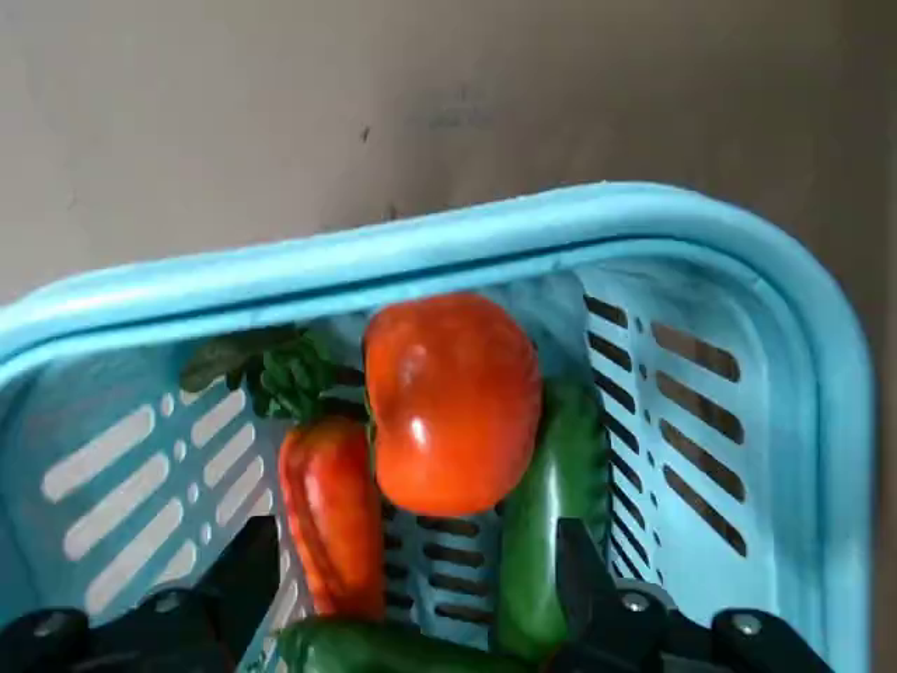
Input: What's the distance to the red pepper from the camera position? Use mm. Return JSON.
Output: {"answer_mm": 231}
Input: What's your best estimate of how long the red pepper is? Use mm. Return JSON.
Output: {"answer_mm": 91}
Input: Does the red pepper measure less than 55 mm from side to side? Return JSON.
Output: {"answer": true}
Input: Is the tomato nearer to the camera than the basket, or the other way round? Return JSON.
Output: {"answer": "basket"}
